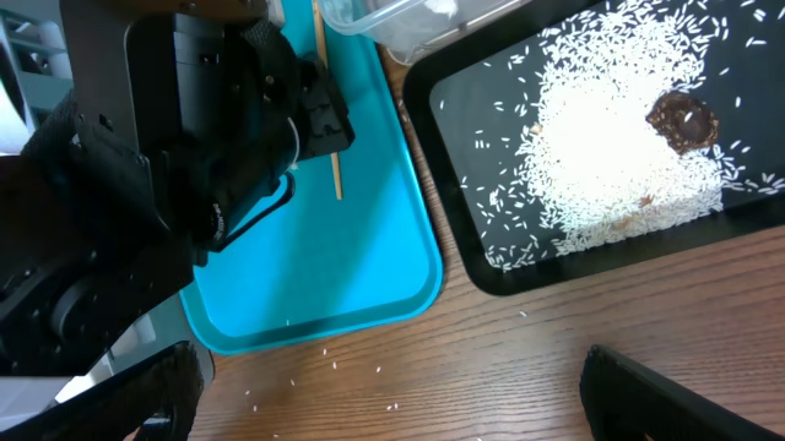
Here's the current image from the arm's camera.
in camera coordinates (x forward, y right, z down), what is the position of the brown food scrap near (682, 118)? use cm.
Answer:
(25.6, 19.1, -6.6)
